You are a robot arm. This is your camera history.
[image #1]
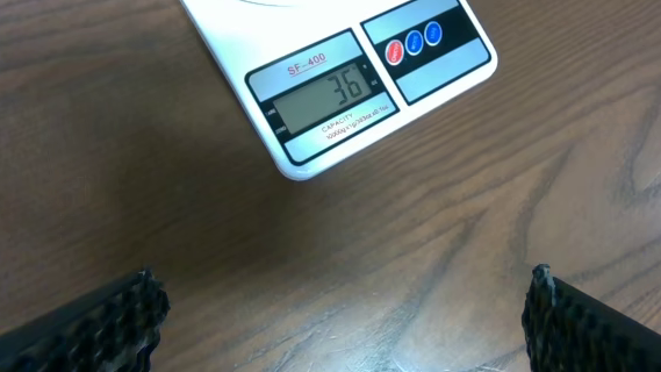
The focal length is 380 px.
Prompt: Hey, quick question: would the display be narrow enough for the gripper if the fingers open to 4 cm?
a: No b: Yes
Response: b

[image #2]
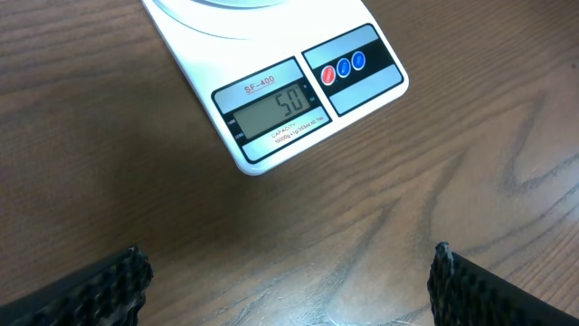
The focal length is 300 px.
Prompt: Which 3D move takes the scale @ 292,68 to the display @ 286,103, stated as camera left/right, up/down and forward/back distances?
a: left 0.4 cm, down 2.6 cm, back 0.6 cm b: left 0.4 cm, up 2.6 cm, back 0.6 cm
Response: a

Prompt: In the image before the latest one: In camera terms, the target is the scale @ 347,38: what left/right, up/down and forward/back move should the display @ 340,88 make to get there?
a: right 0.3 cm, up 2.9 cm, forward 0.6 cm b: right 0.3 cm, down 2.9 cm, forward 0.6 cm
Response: a

